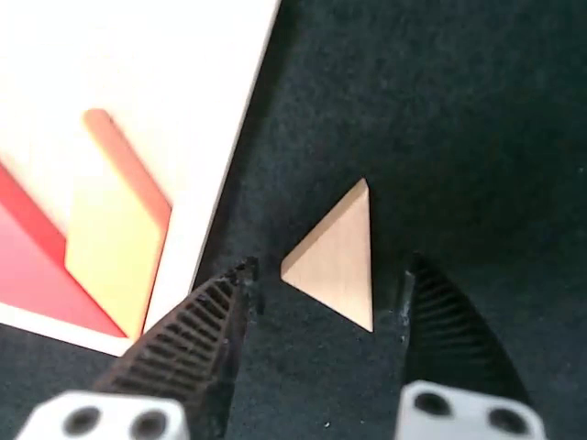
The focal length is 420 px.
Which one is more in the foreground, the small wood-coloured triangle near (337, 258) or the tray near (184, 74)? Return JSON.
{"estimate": "tray"}
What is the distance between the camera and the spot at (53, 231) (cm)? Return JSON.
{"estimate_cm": 12.5}
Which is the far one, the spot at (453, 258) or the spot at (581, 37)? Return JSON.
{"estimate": "spot at (453, 258)"}
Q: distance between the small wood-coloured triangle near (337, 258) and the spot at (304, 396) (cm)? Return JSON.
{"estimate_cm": 6.5}
